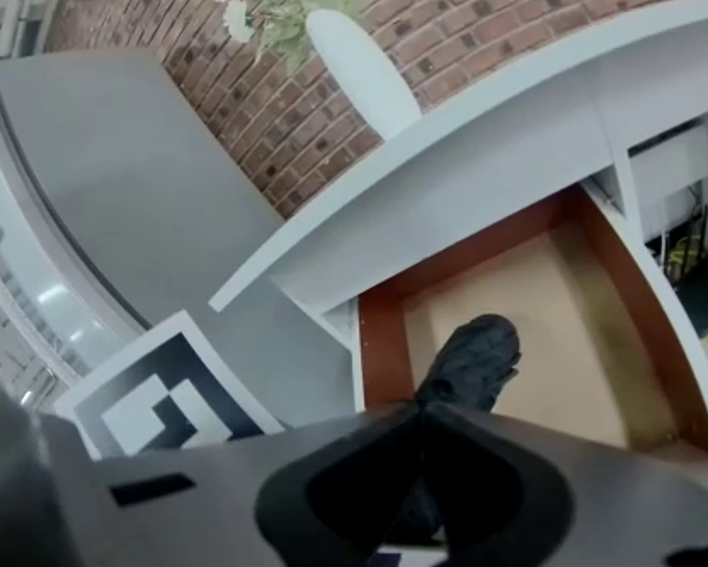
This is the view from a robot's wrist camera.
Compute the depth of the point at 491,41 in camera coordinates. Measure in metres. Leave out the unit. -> 0.410
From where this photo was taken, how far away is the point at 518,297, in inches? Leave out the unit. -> 10.3
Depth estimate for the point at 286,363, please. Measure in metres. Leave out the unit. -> 0.594
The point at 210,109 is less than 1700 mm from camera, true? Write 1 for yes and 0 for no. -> 1
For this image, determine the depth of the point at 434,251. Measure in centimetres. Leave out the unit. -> 20.0
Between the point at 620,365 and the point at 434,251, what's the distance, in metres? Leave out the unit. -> 0.219
